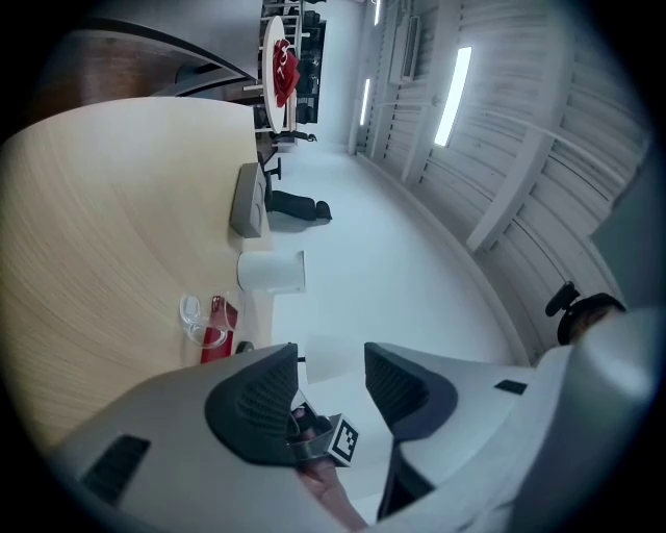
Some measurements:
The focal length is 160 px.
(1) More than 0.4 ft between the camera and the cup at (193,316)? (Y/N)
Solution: Y
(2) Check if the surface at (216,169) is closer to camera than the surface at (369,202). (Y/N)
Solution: Y
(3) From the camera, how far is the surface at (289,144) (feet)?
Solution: 13.7 ft
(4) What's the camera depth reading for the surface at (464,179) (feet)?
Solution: 5.4 ft
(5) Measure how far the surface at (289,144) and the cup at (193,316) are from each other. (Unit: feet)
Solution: 18.4 ft
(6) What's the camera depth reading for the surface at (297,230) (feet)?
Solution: 5.2 ft
